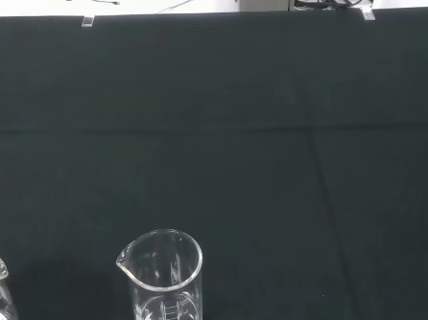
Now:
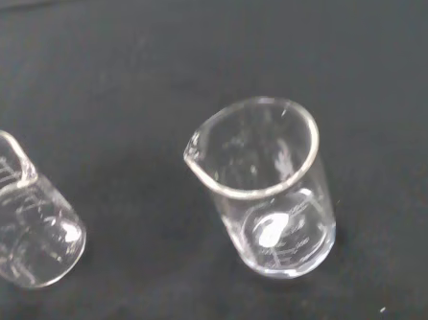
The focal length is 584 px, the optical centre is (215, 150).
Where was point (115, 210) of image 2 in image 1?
[42, 302]
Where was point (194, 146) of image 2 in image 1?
[122, 257]
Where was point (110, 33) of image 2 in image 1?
[33, 165]
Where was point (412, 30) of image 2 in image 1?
[252, 189]
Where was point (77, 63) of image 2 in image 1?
[5, 186]
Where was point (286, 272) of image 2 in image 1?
out of view
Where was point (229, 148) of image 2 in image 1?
[142, 259]
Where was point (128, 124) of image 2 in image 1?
[50, 237]
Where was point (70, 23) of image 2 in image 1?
out of view
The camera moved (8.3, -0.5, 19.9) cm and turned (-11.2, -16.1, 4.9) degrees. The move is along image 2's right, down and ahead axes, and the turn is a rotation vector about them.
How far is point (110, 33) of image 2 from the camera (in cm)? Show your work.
Same point in image 1: (33, 165)
Lens distortion: small
Corrected for the turn = (33, 165) rotated by (11.2, 16.1, -4.9) degrees = (199, 59)
Shift in x = 199 - 110 = 89 px
Pixels from centre = 199 - 215 = -16 px
Depth = (focal length × move right - pixels from centre × move ahead) / shift = (584 × 8.3 - (-16) × 19.9) / 89 = (4847.2 - (-318.4)) / 89 = 5165.6 / 89 = 58.0 cm
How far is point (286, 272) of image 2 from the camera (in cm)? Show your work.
Same point in image 1: out of view, so can't triangulate
Depth by eye ≈ 35.4 cm
